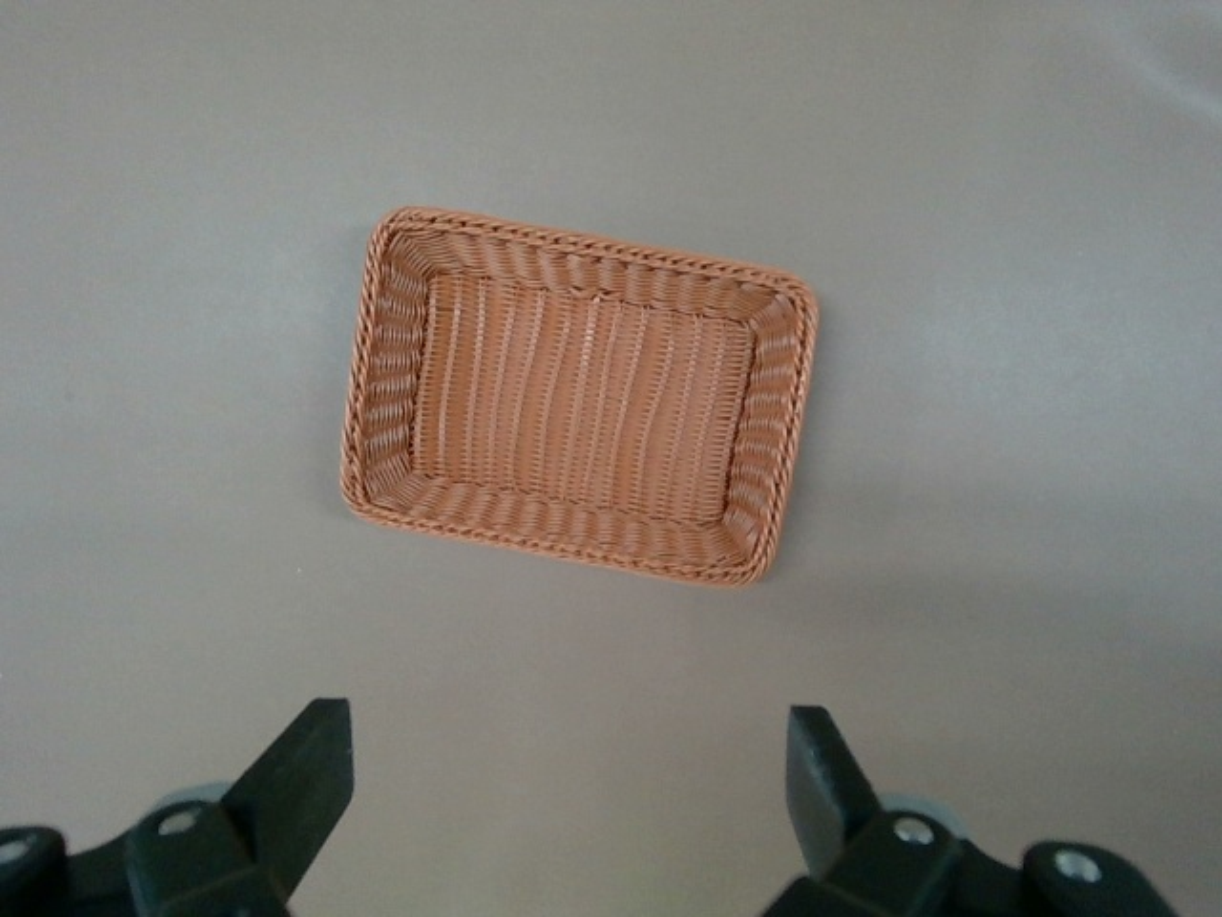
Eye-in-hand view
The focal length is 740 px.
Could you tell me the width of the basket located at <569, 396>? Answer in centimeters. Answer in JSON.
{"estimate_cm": 24.5}
